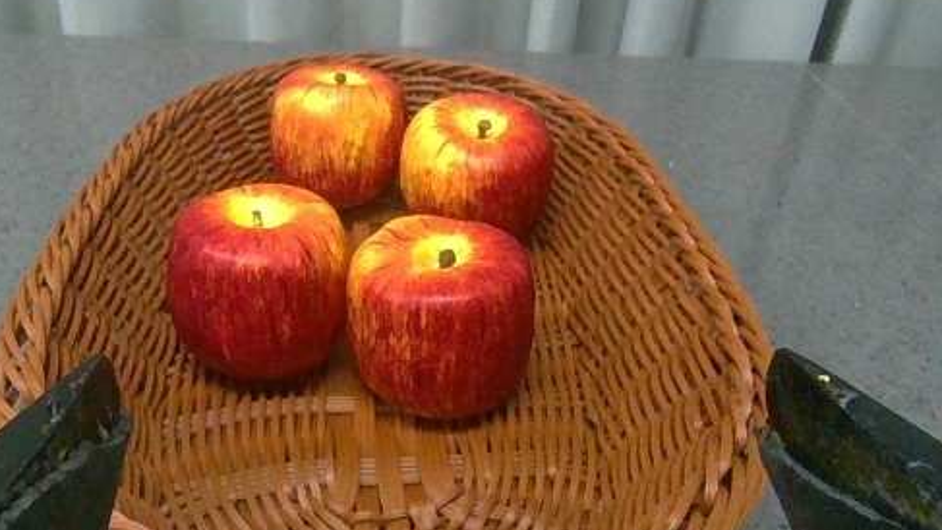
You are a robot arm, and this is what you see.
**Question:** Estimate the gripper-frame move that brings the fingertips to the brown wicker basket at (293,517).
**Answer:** It's 30 millimeters to the left, 138 millimeters down and 83 millimeters forward.

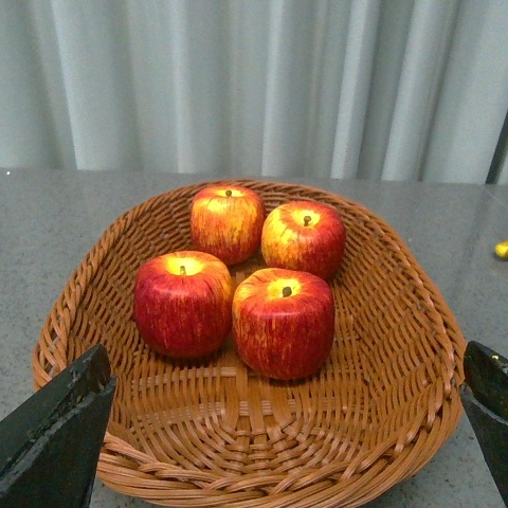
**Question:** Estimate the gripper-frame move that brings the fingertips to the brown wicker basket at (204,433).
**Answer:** It's 30 millimeters to the left, 138 millimeters down and 82 millimeters forward.

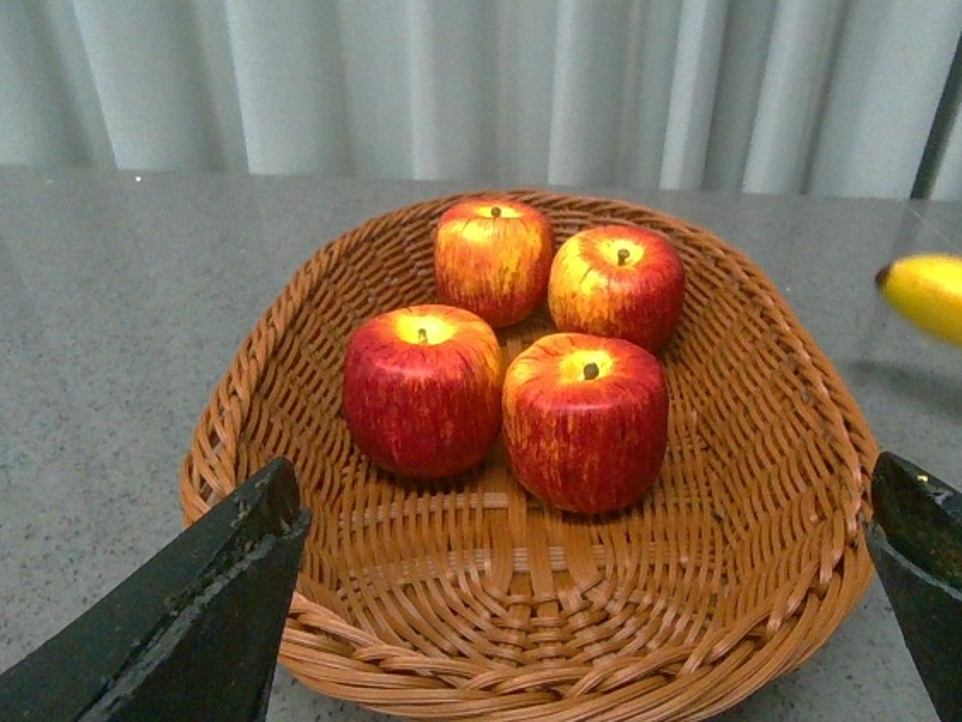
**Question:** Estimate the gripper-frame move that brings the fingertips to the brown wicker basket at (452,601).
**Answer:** It's 30 millimeters to the left, 137 millimeters down and 82 millimeters forward.

